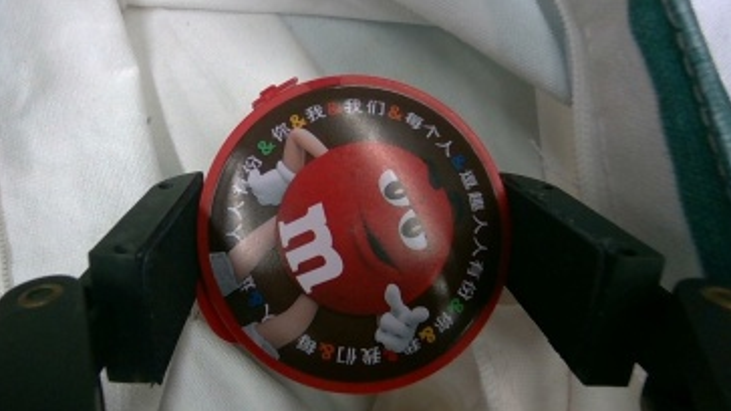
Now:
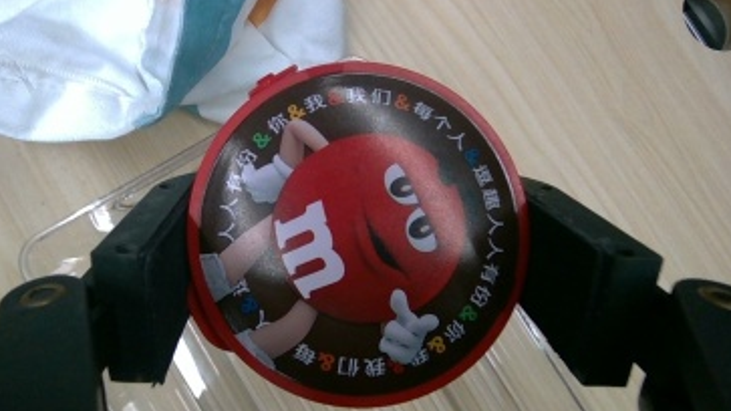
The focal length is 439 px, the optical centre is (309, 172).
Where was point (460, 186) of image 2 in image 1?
moved
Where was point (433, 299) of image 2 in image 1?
moved
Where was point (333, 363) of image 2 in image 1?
moved
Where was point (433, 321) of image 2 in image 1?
moved
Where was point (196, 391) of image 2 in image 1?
out of view
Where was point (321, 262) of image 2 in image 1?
moved
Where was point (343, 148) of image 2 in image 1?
moved
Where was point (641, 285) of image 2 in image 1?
on the gripper
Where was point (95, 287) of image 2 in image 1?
on the gripper
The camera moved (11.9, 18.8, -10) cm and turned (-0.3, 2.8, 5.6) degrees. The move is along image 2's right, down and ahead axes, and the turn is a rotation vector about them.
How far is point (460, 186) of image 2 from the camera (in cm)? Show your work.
In image 1: it moved, so can't triangulate
Depth by eye ~ 8.1 cm
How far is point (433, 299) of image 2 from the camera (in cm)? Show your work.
In image 1: it moved, so can't triangulate
Depth by eye ~ 8.1 cm
